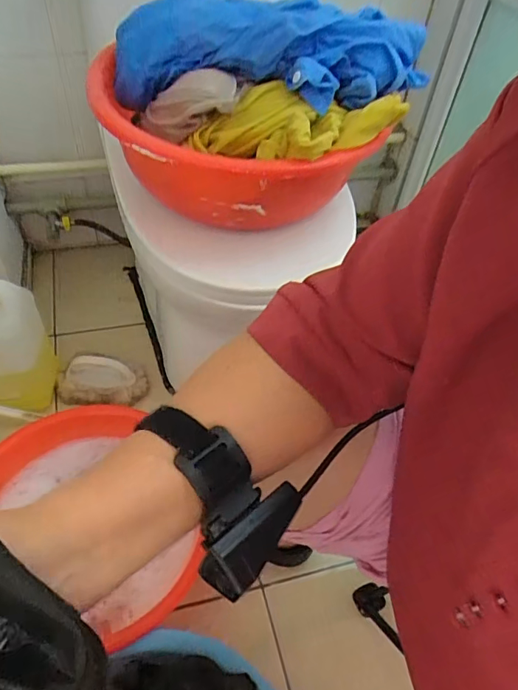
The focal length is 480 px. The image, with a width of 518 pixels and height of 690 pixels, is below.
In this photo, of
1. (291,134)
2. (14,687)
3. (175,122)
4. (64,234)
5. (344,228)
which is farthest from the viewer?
(64,234)

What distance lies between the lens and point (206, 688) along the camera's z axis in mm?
567

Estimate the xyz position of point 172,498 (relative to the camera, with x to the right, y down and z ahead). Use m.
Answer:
(-0.047, 0.083, 0.256)

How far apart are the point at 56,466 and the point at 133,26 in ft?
2.163

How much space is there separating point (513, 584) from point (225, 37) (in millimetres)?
560

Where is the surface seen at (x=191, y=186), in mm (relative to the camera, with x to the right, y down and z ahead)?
(-77, -180, 551)

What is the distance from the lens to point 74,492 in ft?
0.783

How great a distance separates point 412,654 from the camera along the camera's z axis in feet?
1.099

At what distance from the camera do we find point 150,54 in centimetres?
55.2

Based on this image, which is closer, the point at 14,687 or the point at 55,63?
the point at 14,687

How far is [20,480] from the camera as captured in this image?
792 millimetres

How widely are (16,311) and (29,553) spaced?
0.680m

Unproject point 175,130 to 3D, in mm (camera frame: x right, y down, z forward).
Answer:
(-98, -250, 570)

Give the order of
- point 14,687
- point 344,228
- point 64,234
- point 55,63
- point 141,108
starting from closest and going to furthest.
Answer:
1. point 14,687
2. point 141,108
3. point 344,228
4. point 55,63
5. point 64,234

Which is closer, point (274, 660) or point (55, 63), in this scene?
point (274, 660)

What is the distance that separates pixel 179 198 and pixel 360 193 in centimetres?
85.0

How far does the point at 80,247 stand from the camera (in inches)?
48.64

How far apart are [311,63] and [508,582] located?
0.516m

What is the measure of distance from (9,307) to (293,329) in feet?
2.173

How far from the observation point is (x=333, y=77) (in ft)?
1.787

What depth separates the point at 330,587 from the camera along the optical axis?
30.11 inches

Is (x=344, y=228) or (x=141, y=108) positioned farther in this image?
(x=344, y=228)

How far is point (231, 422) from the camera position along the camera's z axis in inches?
11.13
